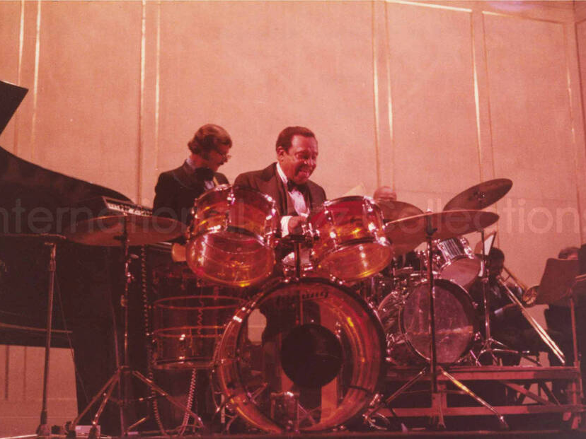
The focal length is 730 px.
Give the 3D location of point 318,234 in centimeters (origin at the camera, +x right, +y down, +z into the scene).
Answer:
(12, 7, 342)

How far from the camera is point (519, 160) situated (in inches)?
293

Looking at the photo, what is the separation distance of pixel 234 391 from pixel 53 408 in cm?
318

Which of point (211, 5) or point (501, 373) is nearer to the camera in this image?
point (501, 373)

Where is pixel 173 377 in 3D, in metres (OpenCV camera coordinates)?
(-0.68, 0.91, 4.19)

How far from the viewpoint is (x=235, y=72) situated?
22.1ft

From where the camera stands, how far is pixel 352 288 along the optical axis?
364cm

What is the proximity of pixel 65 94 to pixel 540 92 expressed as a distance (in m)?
4.71

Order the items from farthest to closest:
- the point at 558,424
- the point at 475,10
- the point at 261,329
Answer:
the point at 475,10 > the point at 261,329 > the point at 558,424

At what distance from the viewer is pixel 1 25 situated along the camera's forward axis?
614 centimetres

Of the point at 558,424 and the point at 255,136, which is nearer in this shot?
the point at 558,424

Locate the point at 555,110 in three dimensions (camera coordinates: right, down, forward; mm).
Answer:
(2721, -1131, 7627)

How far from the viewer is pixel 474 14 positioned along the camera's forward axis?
296 inches

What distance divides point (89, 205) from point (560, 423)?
129 inches

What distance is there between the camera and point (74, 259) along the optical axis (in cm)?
404

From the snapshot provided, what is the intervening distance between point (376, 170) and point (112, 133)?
97.0 inches

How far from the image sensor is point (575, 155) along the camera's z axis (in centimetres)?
763

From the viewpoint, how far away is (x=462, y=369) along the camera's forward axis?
4.20m

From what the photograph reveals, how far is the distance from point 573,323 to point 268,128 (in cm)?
326

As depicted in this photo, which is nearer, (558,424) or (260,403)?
(260,403)

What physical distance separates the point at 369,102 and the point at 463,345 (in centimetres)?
335

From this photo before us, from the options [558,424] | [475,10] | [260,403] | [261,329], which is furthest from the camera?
[475,10]

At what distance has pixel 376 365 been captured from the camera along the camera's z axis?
3385mm
